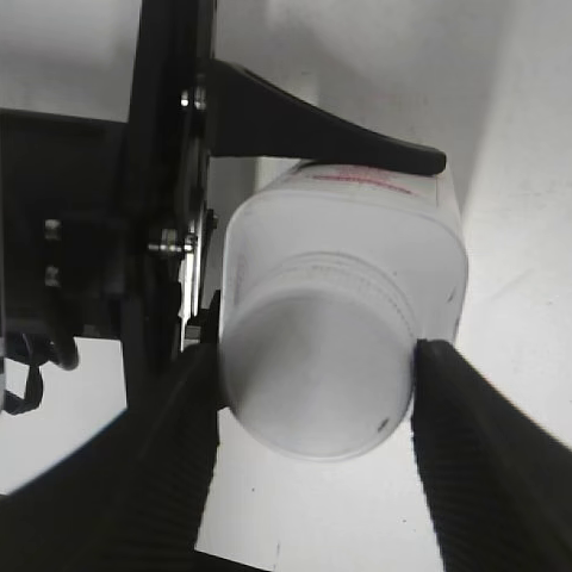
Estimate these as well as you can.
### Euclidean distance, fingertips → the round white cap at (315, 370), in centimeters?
0.7 centimeters.

